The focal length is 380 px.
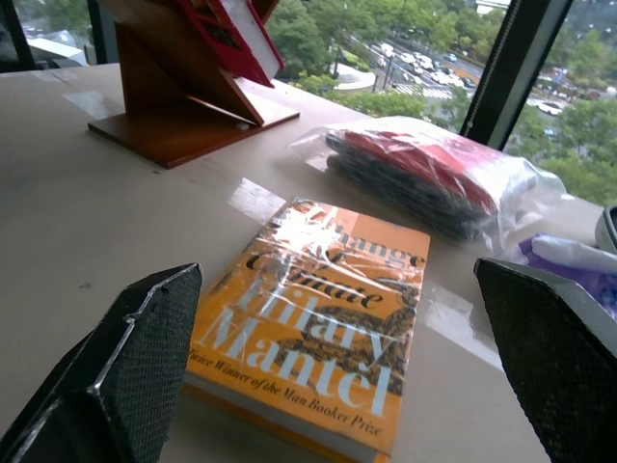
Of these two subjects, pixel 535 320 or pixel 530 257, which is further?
pixel 530 257

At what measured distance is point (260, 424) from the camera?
19.1 cm

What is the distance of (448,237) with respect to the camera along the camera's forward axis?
1.267 ft

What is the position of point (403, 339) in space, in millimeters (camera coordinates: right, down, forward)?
(57, 62, 217)

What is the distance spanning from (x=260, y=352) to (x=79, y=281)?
166 mm

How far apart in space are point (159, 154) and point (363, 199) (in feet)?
0.78

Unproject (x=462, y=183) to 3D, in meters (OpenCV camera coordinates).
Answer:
(0.144, -0.043, 0.345)

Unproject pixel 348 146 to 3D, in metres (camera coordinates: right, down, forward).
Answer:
(0.050, -0.095, 0.423)

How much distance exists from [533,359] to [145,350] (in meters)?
0.08

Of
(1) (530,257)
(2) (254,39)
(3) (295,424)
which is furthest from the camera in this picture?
(2) (254,39)

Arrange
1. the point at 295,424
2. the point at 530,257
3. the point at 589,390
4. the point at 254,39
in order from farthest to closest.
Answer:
the point at 254,39, the point at 530,257, the point at 295,424, the point at 589,390

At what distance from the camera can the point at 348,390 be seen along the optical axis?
7.33 inches

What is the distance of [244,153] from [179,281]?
0.42 metres

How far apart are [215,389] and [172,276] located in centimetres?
12.3

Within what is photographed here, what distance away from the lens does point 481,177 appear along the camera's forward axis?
14.02 inches

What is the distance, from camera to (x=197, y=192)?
0.40 m

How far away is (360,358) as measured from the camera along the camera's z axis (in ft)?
0.67

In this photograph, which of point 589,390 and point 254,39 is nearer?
point 589,390

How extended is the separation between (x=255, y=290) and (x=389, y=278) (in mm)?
94

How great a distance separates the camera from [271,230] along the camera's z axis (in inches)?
11.68

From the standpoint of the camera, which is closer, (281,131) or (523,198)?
(523,198)

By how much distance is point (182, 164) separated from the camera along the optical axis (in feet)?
1.45

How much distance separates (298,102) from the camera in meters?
0.69
